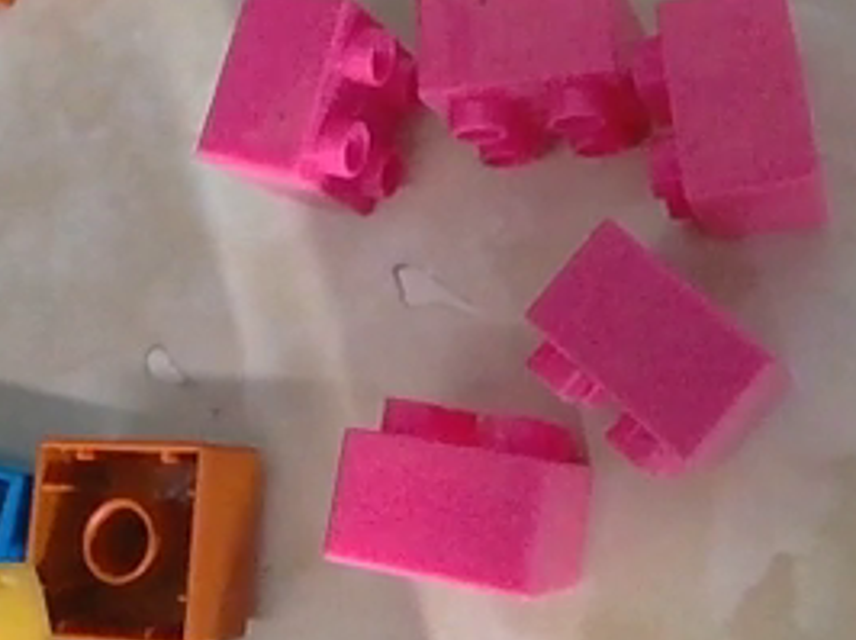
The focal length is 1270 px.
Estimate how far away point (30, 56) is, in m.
0.26
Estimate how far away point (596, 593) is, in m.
0.20
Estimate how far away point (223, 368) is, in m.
0.23
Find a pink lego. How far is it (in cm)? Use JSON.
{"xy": [455, 493], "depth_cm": 18.0}
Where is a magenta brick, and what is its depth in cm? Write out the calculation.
Location: (313, 104)
Opposite edges: (290, 191), (349, 1)
Span in the image = sqrt((349 - 290)^2 + (191 - 1)^2) = 199 px
True span ≈ 3.3 cm
Depth = focal length * true span / span in the image = 1270 * 3.3 / 199 = 21.1 cm
